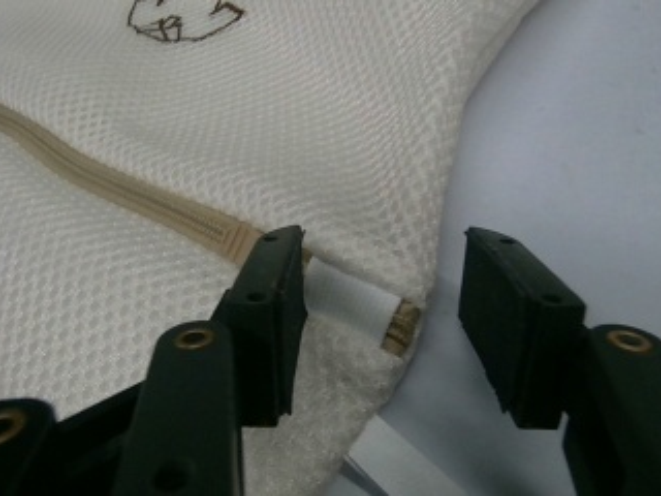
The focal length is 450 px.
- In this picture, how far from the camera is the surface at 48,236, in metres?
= 0.129
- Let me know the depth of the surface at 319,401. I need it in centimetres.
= 9.3
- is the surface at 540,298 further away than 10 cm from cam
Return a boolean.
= False
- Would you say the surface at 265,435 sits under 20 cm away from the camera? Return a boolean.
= True
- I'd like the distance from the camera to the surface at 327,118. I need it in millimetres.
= 144
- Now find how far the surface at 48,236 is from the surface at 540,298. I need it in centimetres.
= 12.9
